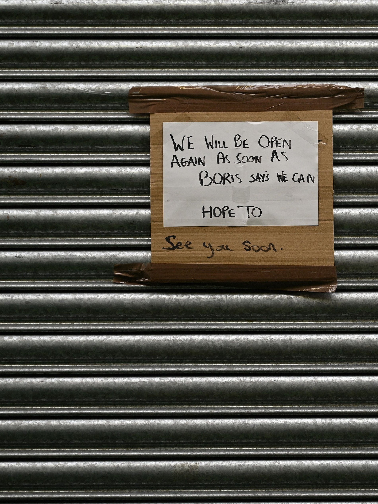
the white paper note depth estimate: 76.1 centimetres
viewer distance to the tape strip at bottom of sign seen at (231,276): 76.0 centimetres
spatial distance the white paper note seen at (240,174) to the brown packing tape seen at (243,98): 14.3 centimetres
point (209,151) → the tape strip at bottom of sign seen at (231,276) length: 24.0 centimetres
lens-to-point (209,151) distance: 76.1 centimetres
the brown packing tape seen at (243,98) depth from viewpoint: 76.2 centimetres
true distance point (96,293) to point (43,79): 42.6 centimetres
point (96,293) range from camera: 77.1 centimetres
